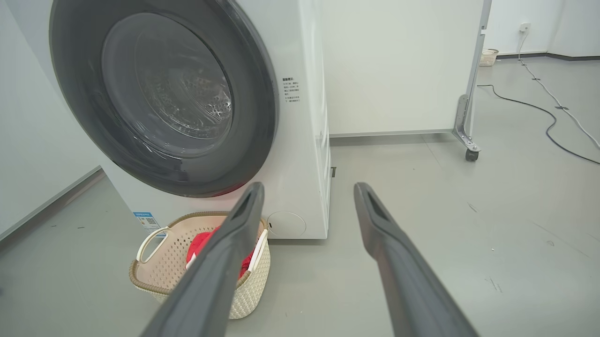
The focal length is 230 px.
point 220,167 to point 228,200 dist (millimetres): 118
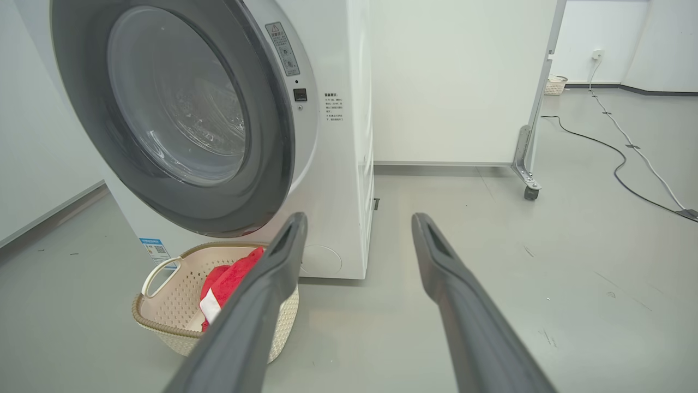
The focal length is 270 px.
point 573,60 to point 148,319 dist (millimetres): 3651
